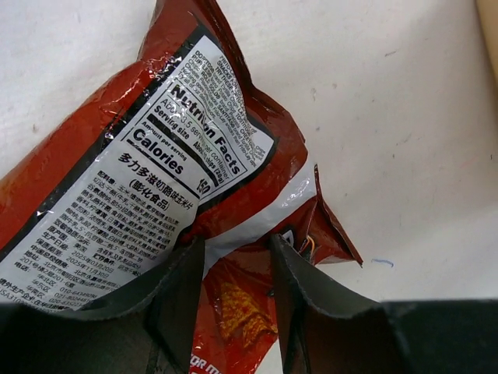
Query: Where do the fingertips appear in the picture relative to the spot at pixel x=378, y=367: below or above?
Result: In the picture, the fingertips are above the spot at pixel x=378, y=367.
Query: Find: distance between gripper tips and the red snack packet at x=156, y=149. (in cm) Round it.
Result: 7 cm in a straight line.
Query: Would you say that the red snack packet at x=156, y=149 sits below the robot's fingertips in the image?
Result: No.
